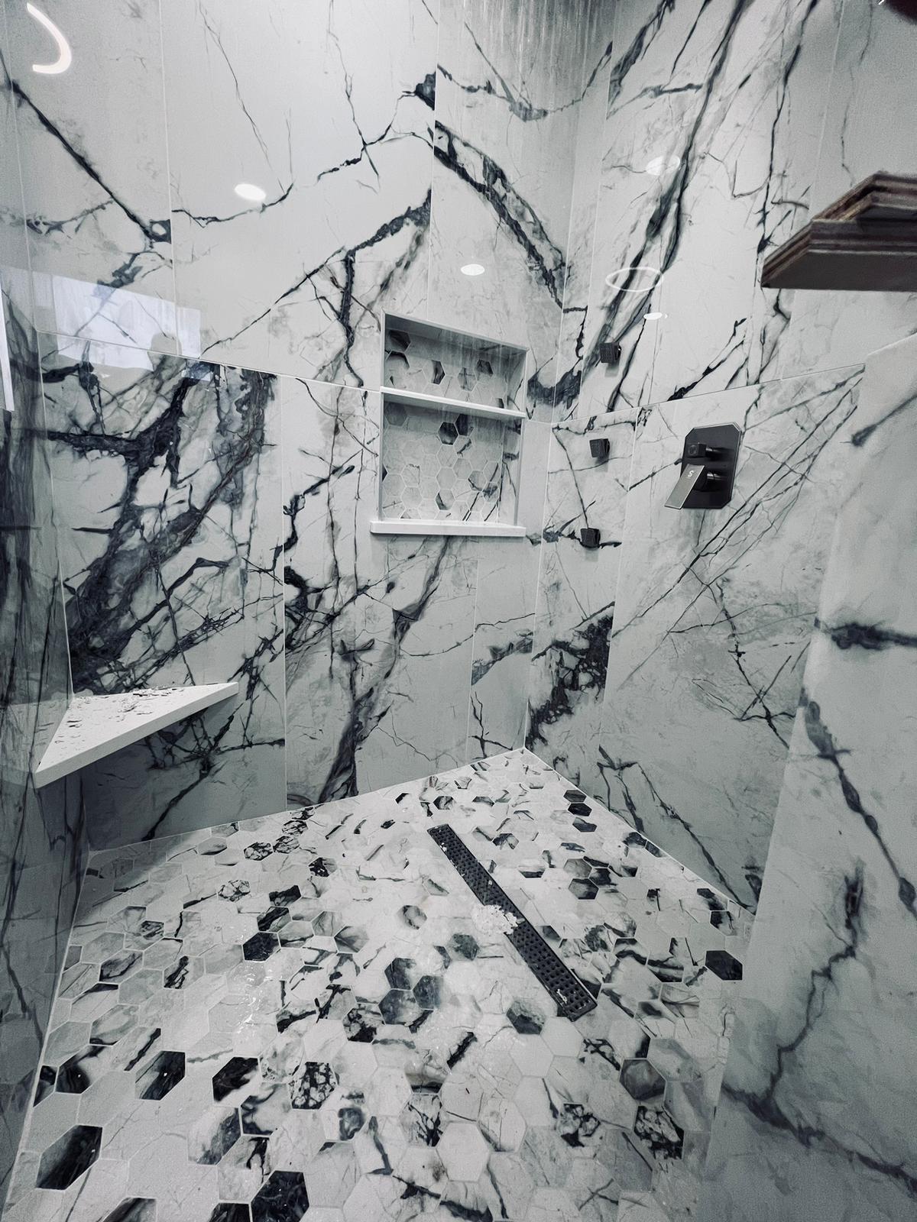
the recessed shower niche @ 450,431 depth estimate = 158 centimetres
point 691,392 depth from viewpoint = 124 centimetres
camera range to the perforated drain cover @ 523,929 = 111 centimetres
real distance the perforated drain cover @ 523,929 to the recessed shower niche @ 450,431 = 123 centimetres
